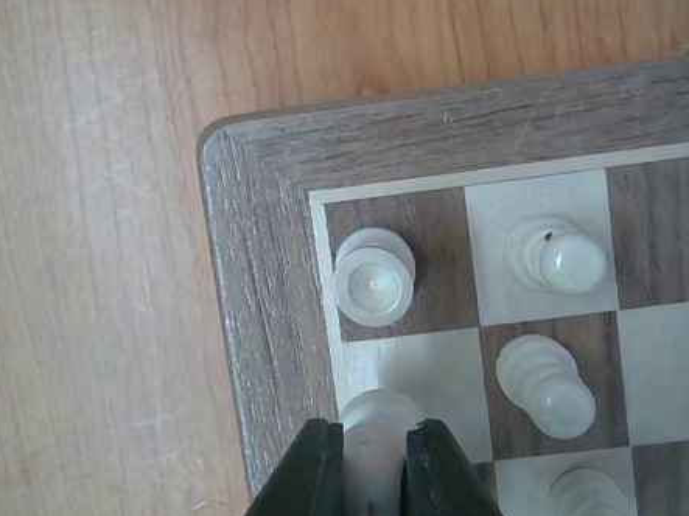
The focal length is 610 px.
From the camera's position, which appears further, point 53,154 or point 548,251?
point 53,154

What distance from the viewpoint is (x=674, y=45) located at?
5.73 inches

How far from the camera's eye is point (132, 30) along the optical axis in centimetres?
15.5

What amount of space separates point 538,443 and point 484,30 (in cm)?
9.9

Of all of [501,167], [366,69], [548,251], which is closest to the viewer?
[548,251]

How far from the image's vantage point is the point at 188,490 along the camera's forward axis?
0.168 m

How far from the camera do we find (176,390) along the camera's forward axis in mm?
165

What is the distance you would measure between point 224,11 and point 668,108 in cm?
10.7

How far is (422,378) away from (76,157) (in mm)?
104

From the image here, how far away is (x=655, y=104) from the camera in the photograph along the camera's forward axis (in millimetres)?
123

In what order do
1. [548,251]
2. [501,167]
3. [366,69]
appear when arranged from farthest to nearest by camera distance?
[366,69], [501,167], [548,251]

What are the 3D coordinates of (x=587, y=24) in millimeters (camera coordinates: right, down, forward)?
(60, -58, 146)

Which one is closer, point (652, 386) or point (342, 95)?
point (652, 386)

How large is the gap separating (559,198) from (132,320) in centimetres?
11.1

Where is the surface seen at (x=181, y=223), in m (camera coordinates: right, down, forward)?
(-0.042, -0.009, 0.159)

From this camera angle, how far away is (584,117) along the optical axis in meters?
0.125

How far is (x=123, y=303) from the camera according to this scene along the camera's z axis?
0.534 ft

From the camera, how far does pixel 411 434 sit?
8.5 centimetres

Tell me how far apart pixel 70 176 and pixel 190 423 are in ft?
0.237

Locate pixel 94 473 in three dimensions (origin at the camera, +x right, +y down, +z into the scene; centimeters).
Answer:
(-6.8, 5.8, 16.9)

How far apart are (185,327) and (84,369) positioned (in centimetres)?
3.0

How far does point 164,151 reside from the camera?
15.8 cm
